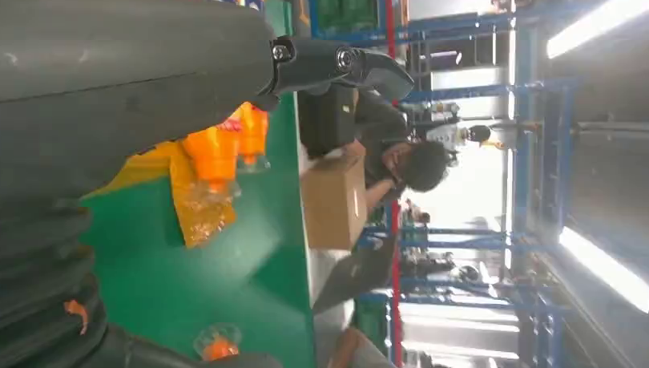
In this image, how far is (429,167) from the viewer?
4.029ft

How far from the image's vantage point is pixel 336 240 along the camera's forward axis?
2.948ft

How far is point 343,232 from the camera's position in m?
0.89

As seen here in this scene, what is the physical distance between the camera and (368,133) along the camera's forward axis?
1.41 meters

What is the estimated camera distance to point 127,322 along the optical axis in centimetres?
36.4

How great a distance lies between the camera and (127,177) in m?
0.37

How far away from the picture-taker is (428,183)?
124.2 centimetres

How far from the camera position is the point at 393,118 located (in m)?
1.42

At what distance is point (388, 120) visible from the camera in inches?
55.97
